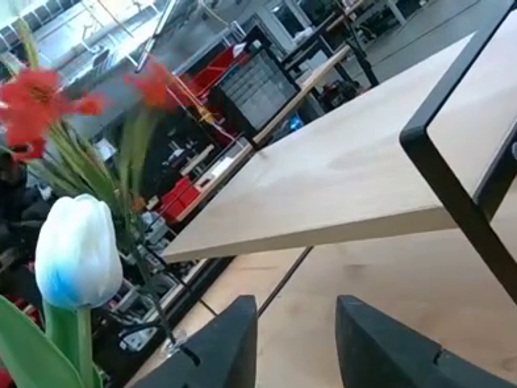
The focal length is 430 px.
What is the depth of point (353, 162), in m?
0.27
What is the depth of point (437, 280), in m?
0.36
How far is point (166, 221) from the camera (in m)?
2.41
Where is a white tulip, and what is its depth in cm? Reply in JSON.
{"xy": [79, 262], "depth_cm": 16.2}
